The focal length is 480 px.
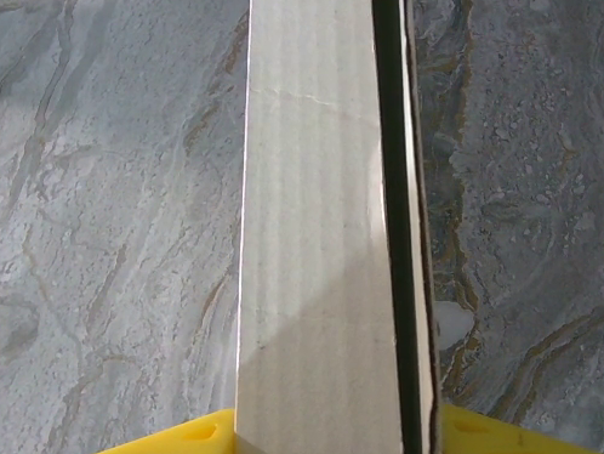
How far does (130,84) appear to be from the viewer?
0.958ft

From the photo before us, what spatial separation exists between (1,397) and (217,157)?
0.161m

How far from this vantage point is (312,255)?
0.237 ft

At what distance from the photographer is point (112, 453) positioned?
7.3cm

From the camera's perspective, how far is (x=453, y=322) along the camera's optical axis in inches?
7.95

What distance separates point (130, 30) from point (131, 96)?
50mm

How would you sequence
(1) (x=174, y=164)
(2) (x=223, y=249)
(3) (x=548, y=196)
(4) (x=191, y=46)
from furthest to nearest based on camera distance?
1. (4) (x=191, y=46)
2. (1) (x=174, y=164)
3. (2) (x=223, y=249)
4. (3) (x=548, y=196)

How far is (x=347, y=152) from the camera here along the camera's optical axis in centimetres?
7.7

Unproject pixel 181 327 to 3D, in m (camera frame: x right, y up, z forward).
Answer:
(-0.058, -0.048, 0.229)

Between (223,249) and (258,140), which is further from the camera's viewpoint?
(223,249)

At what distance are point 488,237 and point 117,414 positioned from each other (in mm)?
190

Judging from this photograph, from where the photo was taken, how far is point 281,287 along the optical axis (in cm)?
7.2

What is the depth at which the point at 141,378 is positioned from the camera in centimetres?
22.4

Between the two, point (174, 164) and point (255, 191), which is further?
point (174, 164)

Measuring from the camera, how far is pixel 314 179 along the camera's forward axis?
0.251 feet

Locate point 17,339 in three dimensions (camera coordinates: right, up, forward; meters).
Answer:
(-0.145, -0.058, 0.246)

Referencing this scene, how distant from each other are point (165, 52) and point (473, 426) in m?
0.281

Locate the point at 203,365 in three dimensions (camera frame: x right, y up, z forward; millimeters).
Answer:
(-46, -65, 220)

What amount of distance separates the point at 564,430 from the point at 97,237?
239mm

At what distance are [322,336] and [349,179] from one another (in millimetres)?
25

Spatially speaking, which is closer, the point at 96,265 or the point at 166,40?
the point at 96,265

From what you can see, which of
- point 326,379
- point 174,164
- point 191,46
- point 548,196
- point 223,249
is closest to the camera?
point 326,379

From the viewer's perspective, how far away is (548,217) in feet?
0.684
